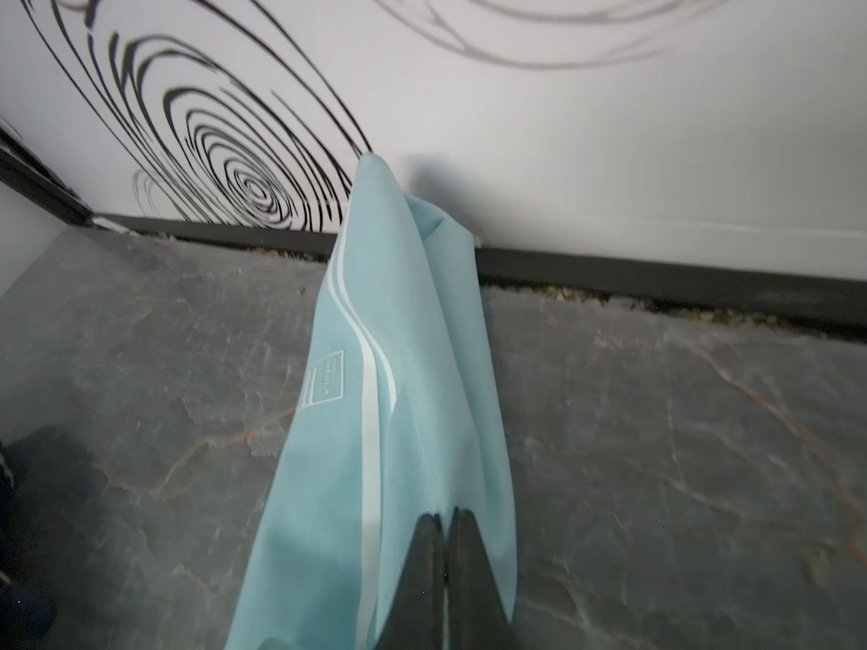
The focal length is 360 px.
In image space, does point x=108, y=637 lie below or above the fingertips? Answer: Below.
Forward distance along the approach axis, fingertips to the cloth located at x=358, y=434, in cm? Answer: 5.6
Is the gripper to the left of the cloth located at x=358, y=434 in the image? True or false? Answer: False.
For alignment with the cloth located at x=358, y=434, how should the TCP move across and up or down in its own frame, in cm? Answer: left: 3.4, down: 2.1
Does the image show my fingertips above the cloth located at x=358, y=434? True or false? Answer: False.
